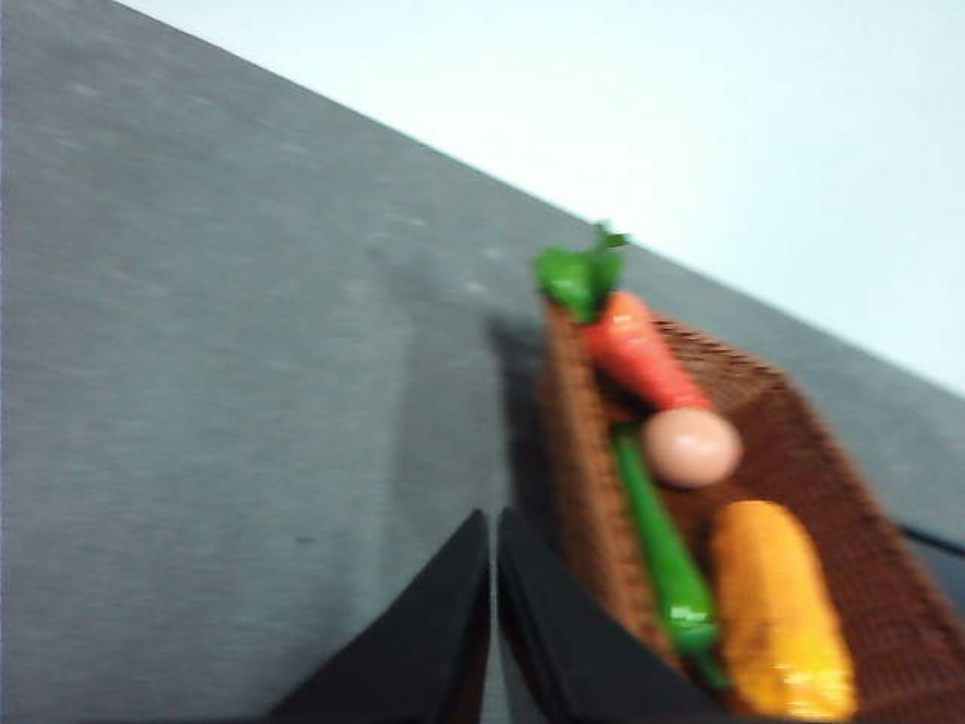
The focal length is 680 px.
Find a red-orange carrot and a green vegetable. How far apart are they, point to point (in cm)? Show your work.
Red-orange carrot: at (628, 347), depth ~ 38.5 cm
Green vegetable: at (578, 279), depth ~ 37.9 cm
Offset in the image plane ~ 4.7 cm
Depth offset = 38.5 - 37.9 = 0.6 cm
Straight-line distance = sqrt(offset in the image plane**2 + depth offset**2) = sqrt(4.7**2 + 0.6**2) = 4.7 cm
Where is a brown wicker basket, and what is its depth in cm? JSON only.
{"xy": [902, 632], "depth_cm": 31.9}
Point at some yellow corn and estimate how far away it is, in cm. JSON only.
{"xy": [786, 655], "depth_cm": 25.2}
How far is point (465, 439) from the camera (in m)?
0.35
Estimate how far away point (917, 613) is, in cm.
32.1
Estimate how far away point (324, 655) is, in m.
0.23
